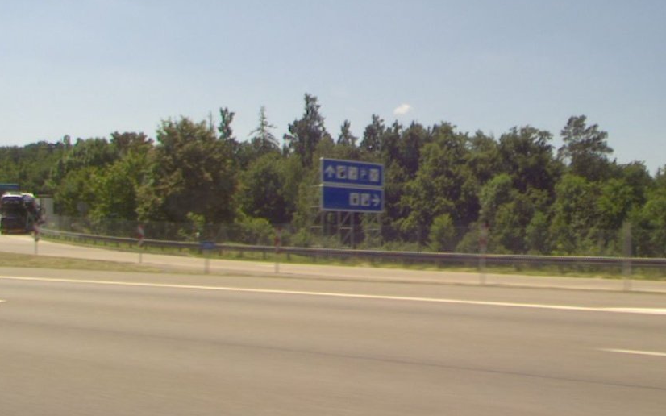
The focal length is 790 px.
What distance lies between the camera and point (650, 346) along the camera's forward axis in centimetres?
915

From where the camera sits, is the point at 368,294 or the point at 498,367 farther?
the point at 368,294

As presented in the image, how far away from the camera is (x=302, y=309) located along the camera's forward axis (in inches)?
529

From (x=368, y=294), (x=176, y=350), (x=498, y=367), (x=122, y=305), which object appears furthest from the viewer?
(x=368, y=294)

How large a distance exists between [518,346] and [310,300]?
6.20 m

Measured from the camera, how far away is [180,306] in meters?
14.4

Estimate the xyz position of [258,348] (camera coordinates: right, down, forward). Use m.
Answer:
(-0.87, 1.60, 9.51)

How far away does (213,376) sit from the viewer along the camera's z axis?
25.7 ft

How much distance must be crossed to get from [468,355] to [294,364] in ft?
6.34

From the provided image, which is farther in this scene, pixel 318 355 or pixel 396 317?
pixel 396 317

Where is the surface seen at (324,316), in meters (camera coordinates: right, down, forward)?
(-0.11, 1.65, 12.57)

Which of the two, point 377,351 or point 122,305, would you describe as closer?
point 377,351

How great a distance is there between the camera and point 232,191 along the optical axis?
58970 millimetres

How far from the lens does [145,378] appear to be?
7812 millimetres

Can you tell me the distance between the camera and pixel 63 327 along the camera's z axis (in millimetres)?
11745

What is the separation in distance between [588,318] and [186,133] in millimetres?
48908

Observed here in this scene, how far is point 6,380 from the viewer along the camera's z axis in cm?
795

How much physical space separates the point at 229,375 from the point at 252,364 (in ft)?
1.93

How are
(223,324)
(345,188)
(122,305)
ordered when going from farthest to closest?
(345,188) > (122,305) > (223,324)

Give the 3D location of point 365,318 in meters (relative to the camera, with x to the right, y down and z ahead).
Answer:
(0.53, 1.64, 12.27)

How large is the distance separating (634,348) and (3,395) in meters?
6.68

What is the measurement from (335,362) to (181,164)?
5136 cm

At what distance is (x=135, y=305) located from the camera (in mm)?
14615
